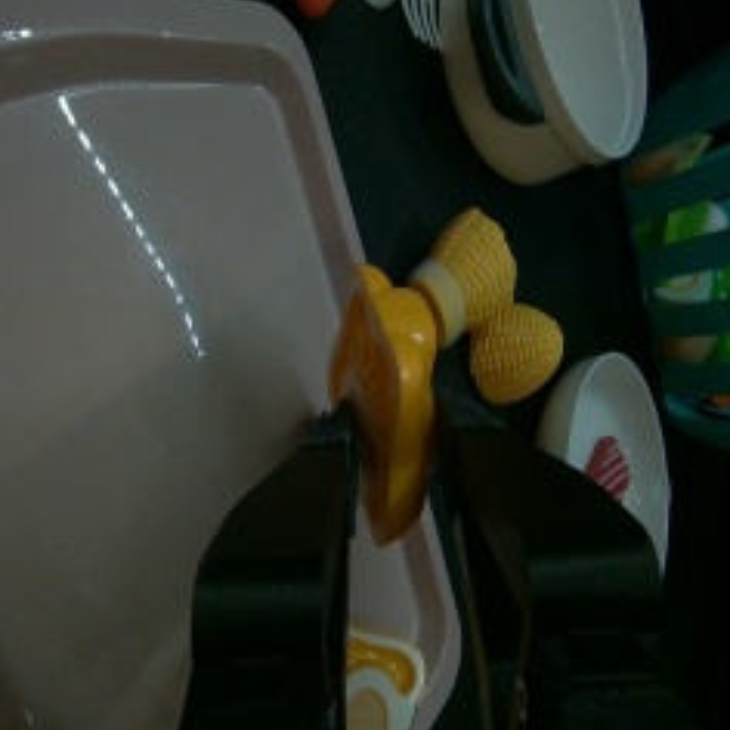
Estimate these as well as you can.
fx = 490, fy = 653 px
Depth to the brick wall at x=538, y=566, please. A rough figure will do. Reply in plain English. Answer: I don't see a brick wall.
is the spot at pixel x=521, y=100 closer than 13 inches to the camera
Write 1 for yes and 0 for no. Answer: 1
Point to the pink square tray. Answer: x=131, y=369
